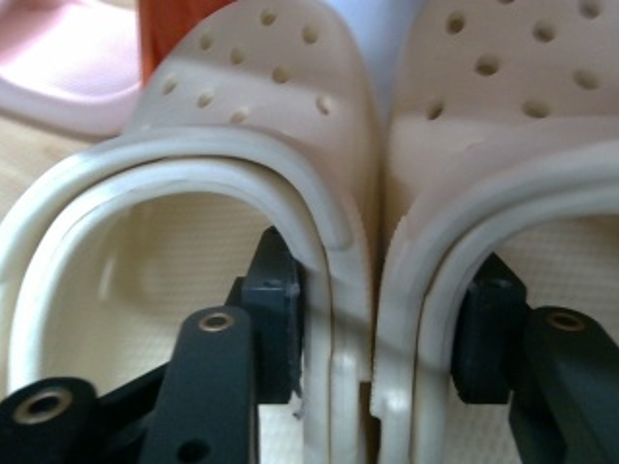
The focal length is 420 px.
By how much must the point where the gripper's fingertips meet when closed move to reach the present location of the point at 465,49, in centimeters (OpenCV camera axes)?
(2.8, -5.7, 0.2)

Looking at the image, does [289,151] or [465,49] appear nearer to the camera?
[289,151]

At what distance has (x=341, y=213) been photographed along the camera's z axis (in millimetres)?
82

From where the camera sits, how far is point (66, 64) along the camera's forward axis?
300 mm

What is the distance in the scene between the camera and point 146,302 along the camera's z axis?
0.549 ft

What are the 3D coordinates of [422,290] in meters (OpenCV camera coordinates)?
(0.021, 0.011, 0.075)

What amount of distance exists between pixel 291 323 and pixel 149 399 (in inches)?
1.01

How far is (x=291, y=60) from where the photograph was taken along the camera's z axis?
0.424 feet

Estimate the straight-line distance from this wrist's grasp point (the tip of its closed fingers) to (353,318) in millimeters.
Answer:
31

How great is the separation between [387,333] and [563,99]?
0.222 feet

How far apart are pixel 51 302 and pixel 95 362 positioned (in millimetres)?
54

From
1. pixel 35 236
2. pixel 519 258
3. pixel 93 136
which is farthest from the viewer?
pixel 93 136

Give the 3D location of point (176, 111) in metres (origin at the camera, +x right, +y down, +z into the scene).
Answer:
(-0.039, -0.035, 0.125)

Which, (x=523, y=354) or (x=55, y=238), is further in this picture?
(x=55, y=238)

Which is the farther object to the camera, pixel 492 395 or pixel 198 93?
pixel 198 93

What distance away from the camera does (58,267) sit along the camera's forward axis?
0.096 metres

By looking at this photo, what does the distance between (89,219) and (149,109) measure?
0.169 feet

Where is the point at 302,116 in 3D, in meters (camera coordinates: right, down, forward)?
(-0.002, -0.031, 0.115)

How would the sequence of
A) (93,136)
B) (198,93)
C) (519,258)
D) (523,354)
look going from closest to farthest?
(523,354) → (198,93) → (519,258) → (93,136)

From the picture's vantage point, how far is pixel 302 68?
12.6cm

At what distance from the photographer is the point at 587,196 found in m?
0.064

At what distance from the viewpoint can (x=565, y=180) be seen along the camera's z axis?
0.206ft

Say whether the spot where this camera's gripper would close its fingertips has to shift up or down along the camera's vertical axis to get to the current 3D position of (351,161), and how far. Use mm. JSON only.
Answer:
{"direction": "up", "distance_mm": 25}

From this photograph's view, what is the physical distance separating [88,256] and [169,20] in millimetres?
125

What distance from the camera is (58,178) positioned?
88 mm

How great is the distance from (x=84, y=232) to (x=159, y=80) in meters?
0.067

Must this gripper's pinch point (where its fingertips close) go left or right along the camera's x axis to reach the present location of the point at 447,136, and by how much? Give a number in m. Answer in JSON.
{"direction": "right", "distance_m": 0.018}
